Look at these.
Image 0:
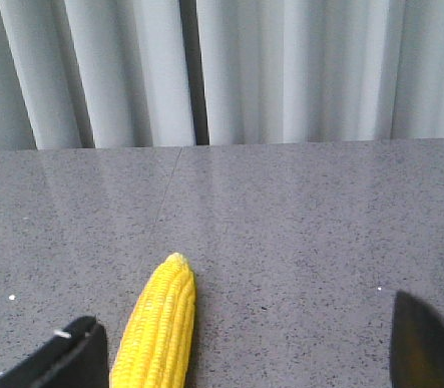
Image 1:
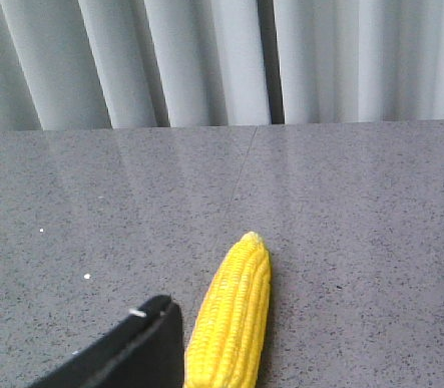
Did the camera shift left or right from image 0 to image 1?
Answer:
left
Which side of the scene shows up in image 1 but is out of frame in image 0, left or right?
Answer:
left
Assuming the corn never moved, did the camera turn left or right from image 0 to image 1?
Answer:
left
